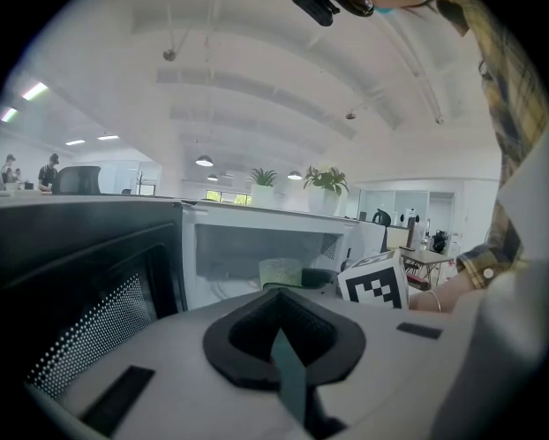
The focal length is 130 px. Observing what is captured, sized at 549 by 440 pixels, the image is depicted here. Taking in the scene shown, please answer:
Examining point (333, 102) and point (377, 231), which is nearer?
point (377, 231)

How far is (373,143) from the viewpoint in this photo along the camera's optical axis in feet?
9.721

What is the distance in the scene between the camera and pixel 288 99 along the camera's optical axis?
95.51 inches

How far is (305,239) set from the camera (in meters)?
0.383

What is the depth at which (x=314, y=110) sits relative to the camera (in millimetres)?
2626

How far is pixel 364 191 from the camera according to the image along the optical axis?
175.45 inches

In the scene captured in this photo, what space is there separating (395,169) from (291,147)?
3370mm

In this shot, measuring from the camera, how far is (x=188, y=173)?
4.538 meters

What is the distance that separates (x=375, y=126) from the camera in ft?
8.087

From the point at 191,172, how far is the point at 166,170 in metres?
1.046

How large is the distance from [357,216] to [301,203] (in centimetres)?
221.8

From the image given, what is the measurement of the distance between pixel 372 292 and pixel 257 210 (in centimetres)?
17.3

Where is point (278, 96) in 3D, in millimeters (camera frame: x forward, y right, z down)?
(2377, 80, -2802)

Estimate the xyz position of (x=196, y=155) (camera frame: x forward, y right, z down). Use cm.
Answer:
(451.1, -308.1, -255.2)

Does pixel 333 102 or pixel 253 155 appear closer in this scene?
pixel 333 102

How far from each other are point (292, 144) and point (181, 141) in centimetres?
401.1

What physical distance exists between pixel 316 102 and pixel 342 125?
3.212ft

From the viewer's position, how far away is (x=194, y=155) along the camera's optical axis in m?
4.513

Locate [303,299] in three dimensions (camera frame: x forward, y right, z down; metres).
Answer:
(0.082, 0.019, 0.054)

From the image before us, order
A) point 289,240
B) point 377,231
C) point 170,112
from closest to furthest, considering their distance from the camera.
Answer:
point 377,231, point 289,240, point 170,112

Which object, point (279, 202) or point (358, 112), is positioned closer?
point (358, 112)

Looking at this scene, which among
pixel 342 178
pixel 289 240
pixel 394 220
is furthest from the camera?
pixel 394 220

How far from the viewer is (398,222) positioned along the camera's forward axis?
11.409 ft
